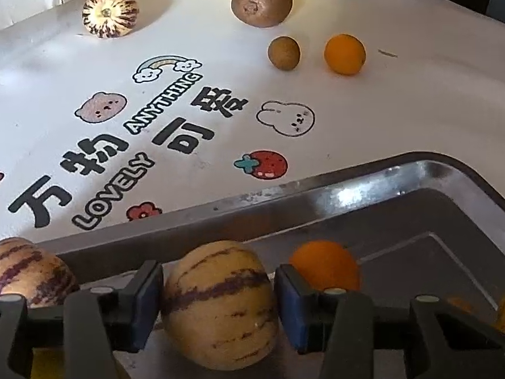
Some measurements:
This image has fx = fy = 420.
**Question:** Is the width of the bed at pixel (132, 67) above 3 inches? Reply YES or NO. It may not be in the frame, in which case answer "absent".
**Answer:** absent

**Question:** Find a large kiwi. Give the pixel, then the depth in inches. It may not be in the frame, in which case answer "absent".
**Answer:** (262, 1), 14.6 inches

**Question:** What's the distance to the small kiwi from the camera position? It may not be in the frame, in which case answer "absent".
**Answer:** I'd say 13.0 inches.

